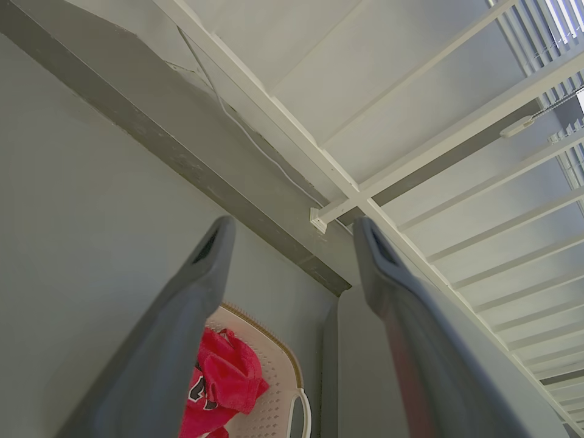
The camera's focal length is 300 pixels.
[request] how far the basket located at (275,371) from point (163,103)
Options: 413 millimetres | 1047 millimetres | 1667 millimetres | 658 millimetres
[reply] 658 millimetres
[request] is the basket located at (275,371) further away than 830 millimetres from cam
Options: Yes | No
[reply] No
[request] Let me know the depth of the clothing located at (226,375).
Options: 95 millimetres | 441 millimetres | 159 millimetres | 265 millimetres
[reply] 441 millimetres
